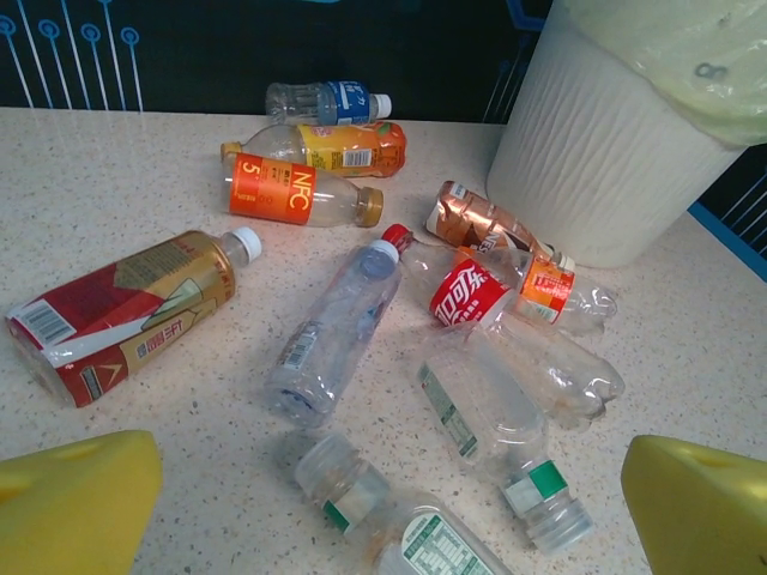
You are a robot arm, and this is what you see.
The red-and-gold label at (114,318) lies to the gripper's left.
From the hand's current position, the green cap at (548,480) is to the right.
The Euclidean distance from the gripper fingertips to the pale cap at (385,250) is 33.5 centimeters.
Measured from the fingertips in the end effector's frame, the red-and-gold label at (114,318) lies 17.5 centimeters left, 7.8 centimeters down and 18.2 centimeters forward.
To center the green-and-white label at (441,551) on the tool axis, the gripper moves 2.8 centimeters right and 16.5 centimeters down.
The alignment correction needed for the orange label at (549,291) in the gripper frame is 14.6 centimeters right and 12.6 centimeters down.
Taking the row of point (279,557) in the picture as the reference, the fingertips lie above it.
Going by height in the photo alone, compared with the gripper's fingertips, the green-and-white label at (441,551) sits lower.
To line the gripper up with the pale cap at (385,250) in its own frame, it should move 0.6 centimeters left and 9.0 centimeters down.
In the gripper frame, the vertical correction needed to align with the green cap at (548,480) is 17.6 centimeters down.
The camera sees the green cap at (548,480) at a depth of 30.1 centimeters.
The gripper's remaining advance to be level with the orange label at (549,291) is 31.5 centimeters.
